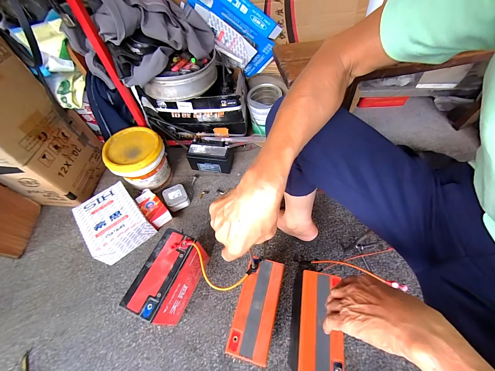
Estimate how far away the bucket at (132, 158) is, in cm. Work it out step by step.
Edges: (101, 158), (167, 158)
Actual span ~ 21.7 cm
Span in pixels = 167 - 101 = 66 px
Focal length ~ 220 px
Depth = focal length * actual span / span in pixels = 220 * 21.7 / 66 = 72.3 cm
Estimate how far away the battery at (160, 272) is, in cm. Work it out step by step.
Edges: (192, 238), (144, 319)
Actual span ~ 23.2 cm
Span in pixels = sqrt((192 - 144)**2 + (319 - 238)**2) = 94 px
Depth = focal length * actual span / span in pixels = 220 * 23.2 / 94 = 54.3 cm
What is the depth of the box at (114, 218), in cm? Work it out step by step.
Edges: (90, 198), (130, 252)
Actual span ~ 20.7 cm
Span in pixels = sqrt((130 - 90)**2 + (252 - 198)**2) = 67 px
Depth = focal length * actual span / span in pixels = 220 * 20.7 / 67 = 68.0 cm
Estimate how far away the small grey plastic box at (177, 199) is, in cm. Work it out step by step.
Edges: (171, 186), (181, 209)
Actual span ~ 8.4 cm
Span in pixels = sqrt((181 - 171)**2 + (209 - 186)**2) = 25 px
Depth = focal length * actual span / span in pixels = 220 * 8.4 / 25 = 73.9 cm
